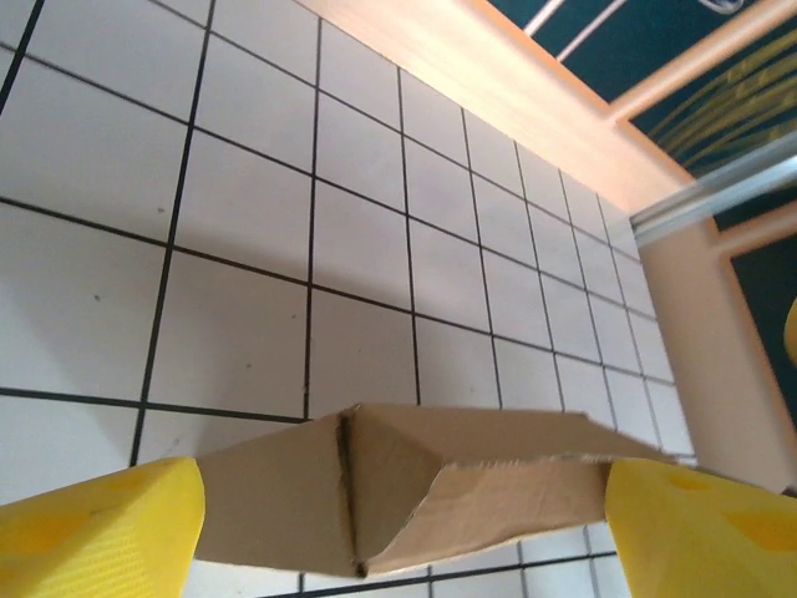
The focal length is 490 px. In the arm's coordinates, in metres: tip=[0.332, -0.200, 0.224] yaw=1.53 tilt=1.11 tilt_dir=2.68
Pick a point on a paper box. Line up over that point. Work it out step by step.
Paper box: at (364, 491)
Where the gripper would land: (121, 533)
Gap right in the image ≈ 0.039 m
Gap up in the image ≈ 0.009 m
Image right, in the arm's axes = (cos(yaw), sin(yaw)) = (cos(1.53), sin(1.53)) = (0.041, 0.999)
Image up, in the arm's axes = (-sin(yaw), cos(yaw)) = (-0.999, 0.041)
Move = gap right × image right + gap up × image up = 0.039 × (0.041, 0.999) + 0.009 × (-0.999, 0.041) = (-0.007, 0.039) m
Target = tip + move = (0.332, -0.200) + (-0.007, 0.039) = (0.325, -0.161) m
Length of the move = √((-0.007)² + 0.039²) = 0.040 m
Lined up to begin with (within 0.02 m)? 0.040 ≥ 0.02, so no
